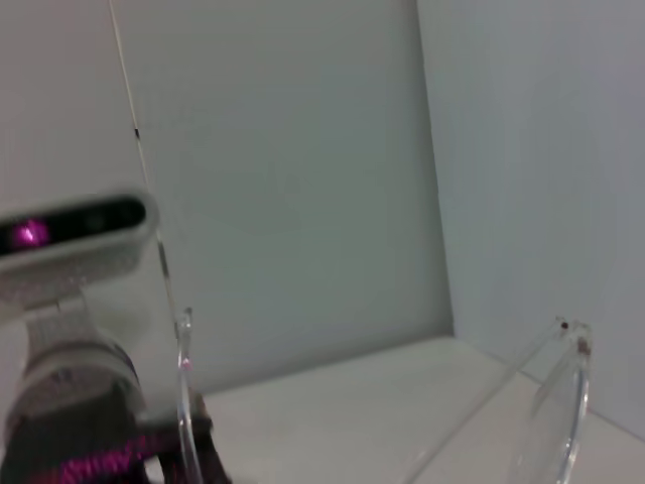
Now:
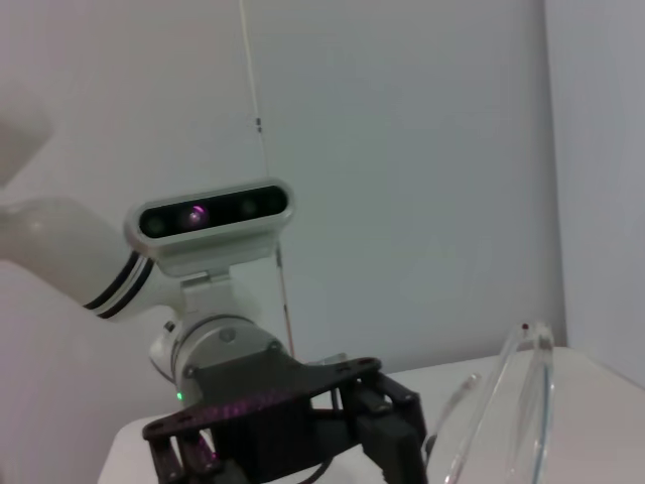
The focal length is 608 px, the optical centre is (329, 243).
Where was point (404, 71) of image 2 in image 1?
[285, 75]
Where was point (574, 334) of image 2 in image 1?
[461, 325]
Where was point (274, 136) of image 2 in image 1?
[153, 142]
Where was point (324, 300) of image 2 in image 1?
[215, 309]
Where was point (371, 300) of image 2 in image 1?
[264, 306]
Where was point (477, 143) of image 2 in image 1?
[360, 146]
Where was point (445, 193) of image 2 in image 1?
[333, 195]
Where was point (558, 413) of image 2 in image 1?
[445, 404]
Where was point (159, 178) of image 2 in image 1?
[28, 190]
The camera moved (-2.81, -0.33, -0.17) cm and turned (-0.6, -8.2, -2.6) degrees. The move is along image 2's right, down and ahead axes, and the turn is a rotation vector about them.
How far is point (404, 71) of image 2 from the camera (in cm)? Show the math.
Same point in image 1: (285, 75)
Lens distortion: small
Without the rotation = (285, 75) rotated by (0.6, 8.2, 2.6) degrees = (380, 68)
Shift in x = 380 - 404 = -24 px
Pixels from centre = 380 - 329 = 51 px
Depth = (focal length * move right - pixels from centre * move ahead) / shift = (608 * (-2.81) - 51 * (-0.17)) / (-24) = (-1708.48 - (-8.67)) / (-24) = -1699.81 / (-24) = 70.8 cm
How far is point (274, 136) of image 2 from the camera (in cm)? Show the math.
Same point in image 1: (153, 142)
Lens distortion: small
Without the rotation = (153, 142) rotated by (0.6, 8.2, 2.6) degrees = (249, 133)
Shift in x = 249 - 274 = -25 px
Pixels from centre = 249 - 329 = -80 px
Depth = (focal length * move right - pixels from centre * move ahead) / shift = (608 * (-2.81) - (-80) * (-0.17)) / (-25) = (-1708.48 - 13.6) / (-25) = -1722.08 / (-25) = 68.9 cm
